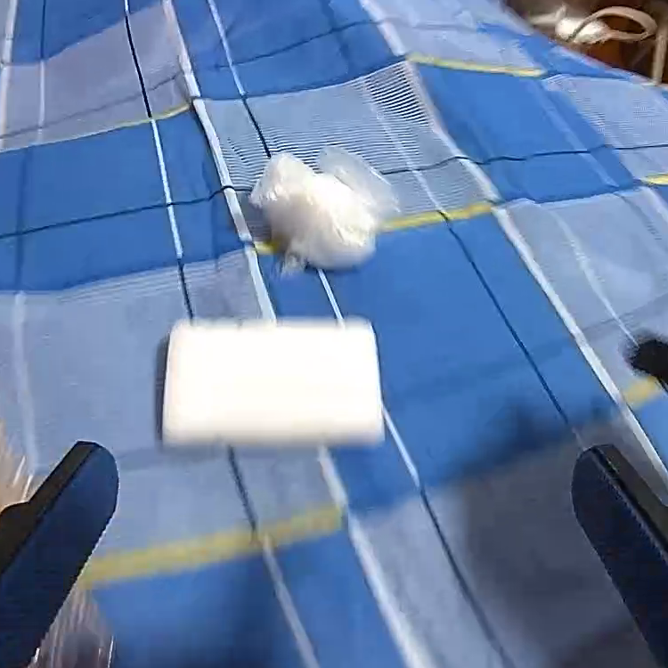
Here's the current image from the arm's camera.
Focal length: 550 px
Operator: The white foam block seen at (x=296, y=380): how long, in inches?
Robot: 3.8 in
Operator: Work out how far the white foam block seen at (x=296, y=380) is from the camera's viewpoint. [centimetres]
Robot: 24.3 cm
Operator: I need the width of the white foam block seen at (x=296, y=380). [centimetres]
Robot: 5.7 cm
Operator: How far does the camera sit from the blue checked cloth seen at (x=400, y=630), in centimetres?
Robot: 19.6 cm
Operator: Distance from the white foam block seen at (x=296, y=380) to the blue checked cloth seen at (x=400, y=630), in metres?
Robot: 0.121 m
